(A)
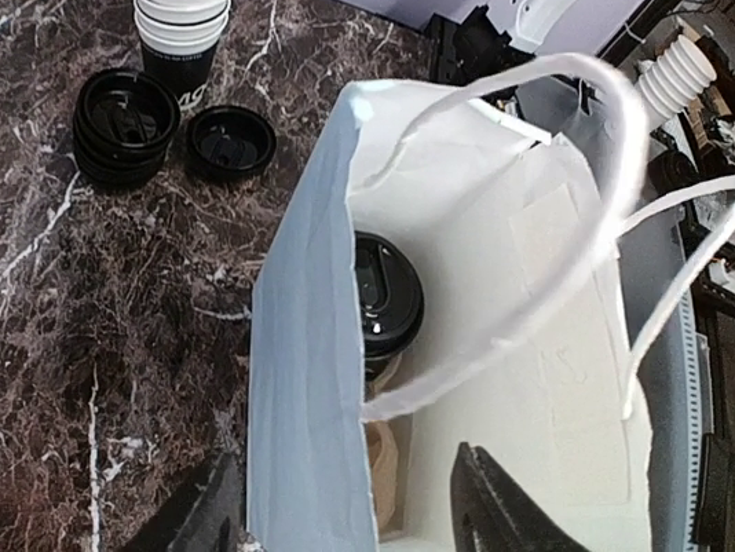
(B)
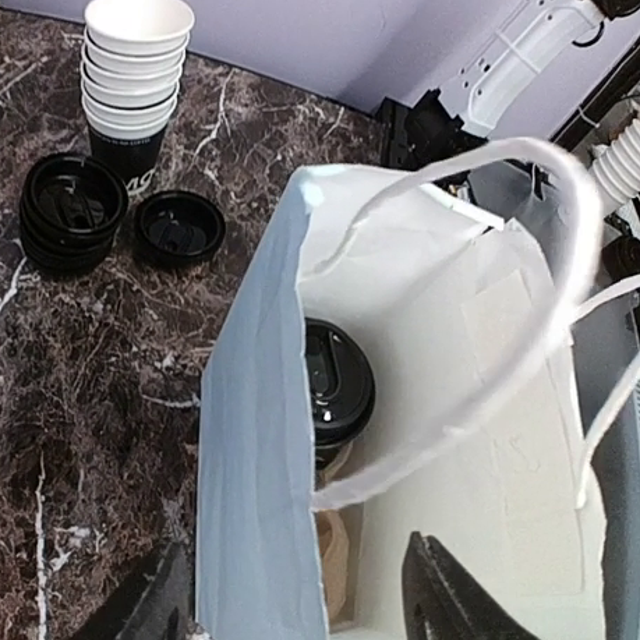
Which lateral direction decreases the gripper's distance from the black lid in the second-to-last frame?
left
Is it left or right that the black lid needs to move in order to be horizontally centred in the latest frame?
right
